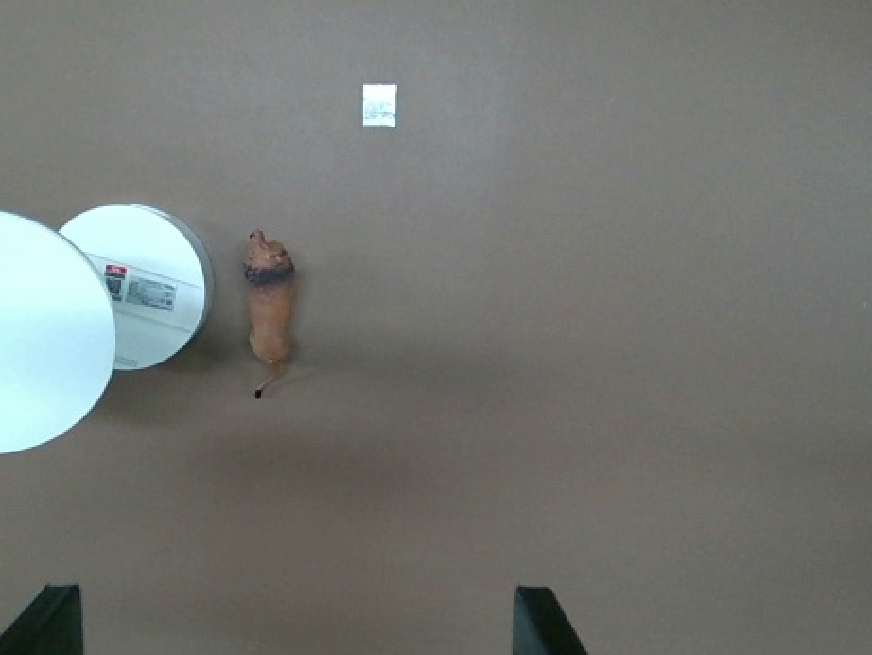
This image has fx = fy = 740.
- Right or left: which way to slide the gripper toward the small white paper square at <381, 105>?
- Right.
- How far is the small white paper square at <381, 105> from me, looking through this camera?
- Approximately 527mm.
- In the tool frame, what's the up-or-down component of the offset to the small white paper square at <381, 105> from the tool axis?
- 189mm up.
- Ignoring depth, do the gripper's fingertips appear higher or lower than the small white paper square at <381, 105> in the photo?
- Lower.
